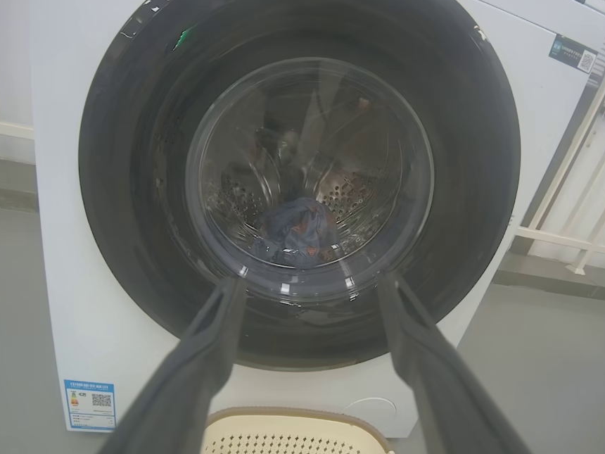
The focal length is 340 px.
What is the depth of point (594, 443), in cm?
72.3
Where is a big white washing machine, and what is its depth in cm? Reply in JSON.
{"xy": [266, 106], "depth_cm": 38.0}
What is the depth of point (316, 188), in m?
0.47
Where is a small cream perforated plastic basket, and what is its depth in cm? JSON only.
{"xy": [266, 444], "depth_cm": 49.6}
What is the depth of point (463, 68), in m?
0.33
